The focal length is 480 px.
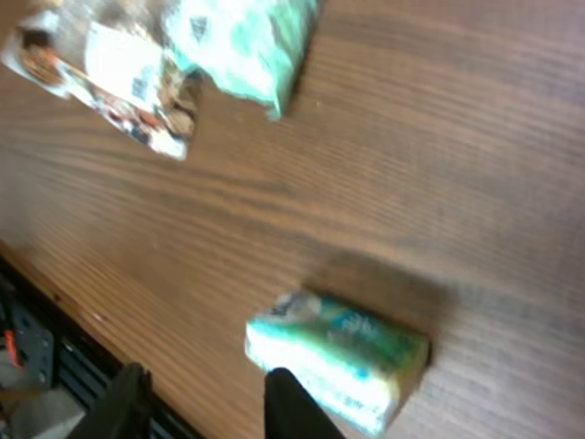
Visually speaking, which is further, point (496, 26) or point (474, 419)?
point (474, 419)

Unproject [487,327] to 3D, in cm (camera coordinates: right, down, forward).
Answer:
(8.4, 4.7, 22.2)

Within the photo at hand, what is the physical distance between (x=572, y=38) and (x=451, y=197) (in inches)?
2.84

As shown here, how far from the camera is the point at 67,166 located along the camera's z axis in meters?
0.373

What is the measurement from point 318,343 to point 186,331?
0.150m

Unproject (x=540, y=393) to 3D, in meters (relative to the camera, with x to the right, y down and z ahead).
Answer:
(0.103, 0.073, 0.216)

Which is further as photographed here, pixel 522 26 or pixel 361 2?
pixel 361 2

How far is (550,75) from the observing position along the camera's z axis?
0.633 feet

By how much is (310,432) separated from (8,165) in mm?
466

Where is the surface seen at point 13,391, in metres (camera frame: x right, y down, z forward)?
(-1.207, 0.753, 1.892)

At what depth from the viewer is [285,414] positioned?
0.073 meters

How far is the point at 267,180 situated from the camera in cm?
26.9

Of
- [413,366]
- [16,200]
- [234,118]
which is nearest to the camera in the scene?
[413,366]

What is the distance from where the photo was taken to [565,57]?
0.190 meters

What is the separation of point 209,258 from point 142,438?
0.238 meters

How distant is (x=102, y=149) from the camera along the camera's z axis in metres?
0.344

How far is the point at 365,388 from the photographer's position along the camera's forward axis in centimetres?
19.5

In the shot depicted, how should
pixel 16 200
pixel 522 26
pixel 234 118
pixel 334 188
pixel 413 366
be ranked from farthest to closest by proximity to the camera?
pixel 16 200, pixel 234 118, pixel 334 188, pixel 413 366, pixel 522 26

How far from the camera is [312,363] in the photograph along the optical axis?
0.207 metres

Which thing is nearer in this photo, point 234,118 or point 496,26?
point 496,26

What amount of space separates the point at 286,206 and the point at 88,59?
15.7cm

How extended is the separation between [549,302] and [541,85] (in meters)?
0.086

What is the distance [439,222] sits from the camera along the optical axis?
0.736ft
